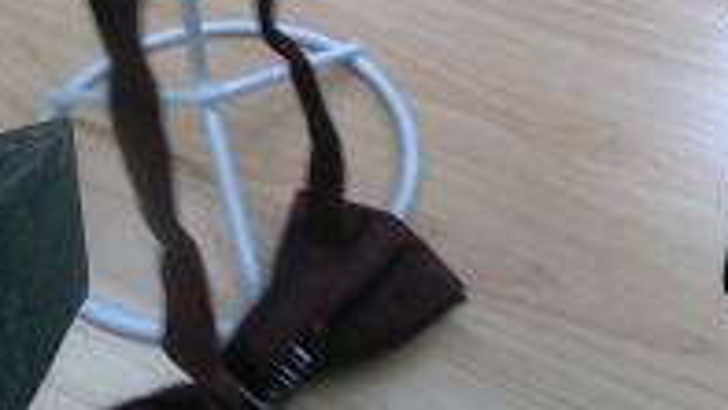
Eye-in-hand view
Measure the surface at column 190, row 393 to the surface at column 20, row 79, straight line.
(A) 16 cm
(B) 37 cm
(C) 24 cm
A
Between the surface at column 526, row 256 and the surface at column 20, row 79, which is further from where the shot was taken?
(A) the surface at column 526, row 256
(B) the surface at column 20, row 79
B
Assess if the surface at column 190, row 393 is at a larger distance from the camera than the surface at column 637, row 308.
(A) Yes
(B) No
B
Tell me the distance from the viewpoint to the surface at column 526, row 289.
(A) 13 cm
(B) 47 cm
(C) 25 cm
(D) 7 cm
C
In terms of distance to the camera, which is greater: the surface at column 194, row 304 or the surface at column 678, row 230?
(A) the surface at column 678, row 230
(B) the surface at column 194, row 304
A
